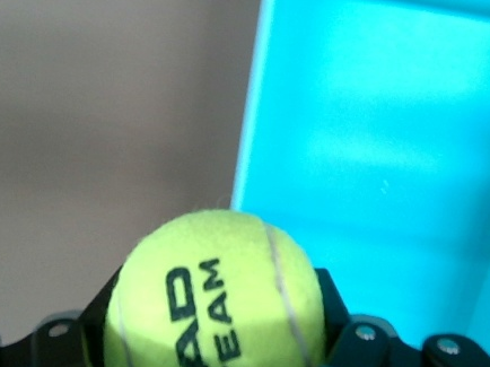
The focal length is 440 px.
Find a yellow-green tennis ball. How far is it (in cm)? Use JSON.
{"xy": [216, 306], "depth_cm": 10.7}
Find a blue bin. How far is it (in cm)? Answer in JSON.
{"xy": [427, 140], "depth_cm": 35.3}
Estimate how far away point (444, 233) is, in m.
0.376
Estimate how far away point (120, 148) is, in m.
0.356
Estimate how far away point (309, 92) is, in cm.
34.3
